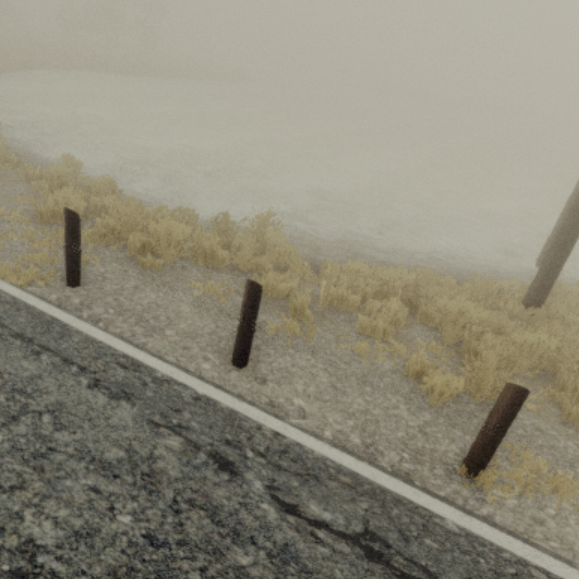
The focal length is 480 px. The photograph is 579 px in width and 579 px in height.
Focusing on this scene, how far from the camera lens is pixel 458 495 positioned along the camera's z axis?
421 centimetres

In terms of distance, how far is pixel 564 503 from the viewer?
14.7 ft

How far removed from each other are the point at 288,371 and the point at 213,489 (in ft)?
6.87

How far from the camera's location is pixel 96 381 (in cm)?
423

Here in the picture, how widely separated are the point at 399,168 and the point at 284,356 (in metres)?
16.5

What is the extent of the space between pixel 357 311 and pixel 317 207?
609cm

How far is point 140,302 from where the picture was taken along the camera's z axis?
605 centimetres

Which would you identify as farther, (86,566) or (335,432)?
(335,432)

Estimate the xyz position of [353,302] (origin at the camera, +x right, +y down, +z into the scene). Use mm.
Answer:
(873, 200, 6990)

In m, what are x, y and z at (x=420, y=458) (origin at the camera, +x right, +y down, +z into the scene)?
(1.21, 1.59, 4.56)

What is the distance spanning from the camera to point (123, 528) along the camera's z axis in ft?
9.71

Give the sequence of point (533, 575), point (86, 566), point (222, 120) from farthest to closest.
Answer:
point (222, 120) → point (533, 575) → point (86, 566)

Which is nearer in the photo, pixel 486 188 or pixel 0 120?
pixel 0 120

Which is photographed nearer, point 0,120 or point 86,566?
point 86,566

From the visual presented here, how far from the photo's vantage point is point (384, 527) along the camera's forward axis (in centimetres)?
354

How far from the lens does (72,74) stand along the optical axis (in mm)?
28585

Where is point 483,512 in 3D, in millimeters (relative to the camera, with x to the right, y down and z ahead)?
(1602, 1873, 4102)

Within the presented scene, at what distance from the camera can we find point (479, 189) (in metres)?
19.5

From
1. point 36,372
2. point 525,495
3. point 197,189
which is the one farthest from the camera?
point 197,189

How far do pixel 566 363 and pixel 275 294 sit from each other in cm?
390

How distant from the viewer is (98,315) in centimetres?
552

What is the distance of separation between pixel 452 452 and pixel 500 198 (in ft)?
51.8

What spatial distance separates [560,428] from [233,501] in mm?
3973
